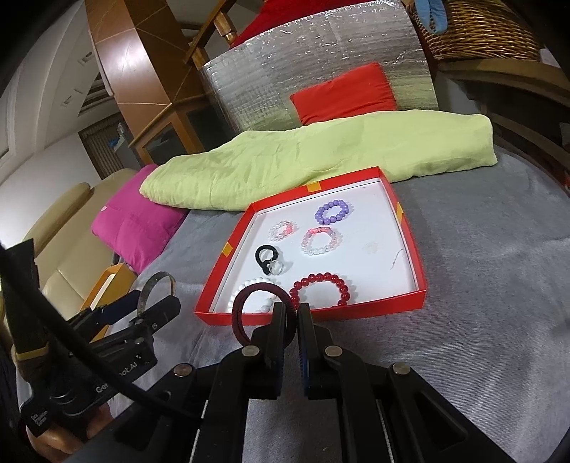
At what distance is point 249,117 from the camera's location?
91.8cm

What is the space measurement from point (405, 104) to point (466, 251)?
0.797 m

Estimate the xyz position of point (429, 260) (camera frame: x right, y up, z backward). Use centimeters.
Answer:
(15.7, -1.0, -20.9)

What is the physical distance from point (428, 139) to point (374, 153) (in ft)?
0.365

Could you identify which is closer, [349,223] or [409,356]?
[409,356]

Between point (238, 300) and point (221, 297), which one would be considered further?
point (221, 297)

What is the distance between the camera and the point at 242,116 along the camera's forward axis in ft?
3.016

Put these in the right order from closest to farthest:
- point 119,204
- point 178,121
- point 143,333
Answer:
point 143,333, point 119,204, point 178,121

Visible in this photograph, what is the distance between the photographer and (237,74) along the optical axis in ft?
2.460

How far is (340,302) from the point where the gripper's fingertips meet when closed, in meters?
0.098

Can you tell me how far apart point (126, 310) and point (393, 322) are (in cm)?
26.4

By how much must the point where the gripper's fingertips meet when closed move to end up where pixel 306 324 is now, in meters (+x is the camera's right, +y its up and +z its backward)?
(0.007, 0.001, 0.029)

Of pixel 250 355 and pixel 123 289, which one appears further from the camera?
pixel 123 289

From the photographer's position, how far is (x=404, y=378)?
0.199 ft

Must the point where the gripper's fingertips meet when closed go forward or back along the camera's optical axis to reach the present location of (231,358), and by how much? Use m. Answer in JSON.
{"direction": "back", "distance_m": 0.056}

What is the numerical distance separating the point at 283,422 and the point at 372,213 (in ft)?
0.936

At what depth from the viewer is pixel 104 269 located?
58.1 cm

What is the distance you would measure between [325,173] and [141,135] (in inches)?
41.65

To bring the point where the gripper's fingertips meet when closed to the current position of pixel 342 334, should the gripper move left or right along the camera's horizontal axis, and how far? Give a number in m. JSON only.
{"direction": "right", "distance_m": 0.049}

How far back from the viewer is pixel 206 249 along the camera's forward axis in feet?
1.434

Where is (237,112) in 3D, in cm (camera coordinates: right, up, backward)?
(-25.3, 68.2, -90.3)

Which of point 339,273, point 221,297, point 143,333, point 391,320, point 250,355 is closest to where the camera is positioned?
point 250,355

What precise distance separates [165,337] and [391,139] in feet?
1.726

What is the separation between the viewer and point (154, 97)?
70.3 cm

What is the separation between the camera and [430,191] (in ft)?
0.963

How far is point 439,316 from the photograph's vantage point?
0.524 ft

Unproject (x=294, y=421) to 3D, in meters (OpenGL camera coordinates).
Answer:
(0.005, -0.143, -0.144)
